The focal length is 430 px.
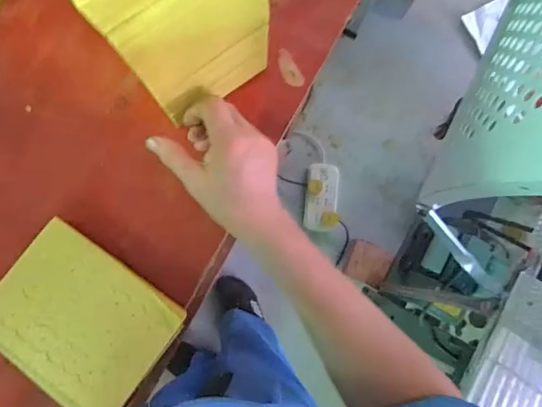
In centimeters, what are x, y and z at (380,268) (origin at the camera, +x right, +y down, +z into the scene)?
(29.8, 17.2, 116.5)

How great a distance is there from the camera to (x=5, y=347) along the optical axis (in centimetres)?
40.7

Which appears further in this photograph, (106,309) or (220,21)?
(106,309)

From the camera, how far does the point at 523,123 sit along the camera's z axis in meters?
0.31

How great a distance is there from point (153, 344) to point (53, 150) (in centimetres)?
22.4

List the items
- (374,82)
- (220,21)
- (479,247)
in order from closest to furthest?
(220,21), (479,247), (374,82)

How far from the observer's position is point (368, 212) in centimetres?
137.8

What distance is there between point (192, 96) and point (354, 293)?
23.7cm

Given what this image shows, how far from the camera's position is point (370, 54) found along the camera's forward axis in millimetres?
1286

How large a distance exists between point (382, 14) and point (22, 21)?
3.843 ft

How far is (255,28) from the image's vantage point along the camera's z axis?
352 mm

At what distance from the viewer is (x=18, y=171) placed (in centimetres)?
43.9

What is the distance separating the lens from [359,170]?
1.38 m

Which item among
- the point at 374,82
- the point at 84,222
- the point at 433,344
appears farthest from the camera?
the point at 374,82

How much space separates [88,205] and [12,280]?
3.75 inches

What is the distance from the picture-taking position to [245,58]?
396 millimetres

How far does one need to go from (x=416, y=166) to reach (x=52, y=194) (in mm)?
1069

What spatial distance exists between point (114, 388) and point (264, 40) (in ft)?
1.14

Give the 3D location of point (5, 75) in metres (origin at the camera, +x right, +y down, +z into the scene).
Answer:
(-0.284, -0.138, 0.450)

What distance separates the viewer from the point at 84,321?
0.41 metres

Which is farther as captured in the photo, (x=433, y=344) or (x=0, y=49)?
(x=433, y=344)

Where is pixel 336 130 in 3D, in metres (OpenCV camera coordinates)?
(0.216, -0.244, 1.387)

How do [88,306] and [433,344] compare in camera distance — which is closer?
[88,306]
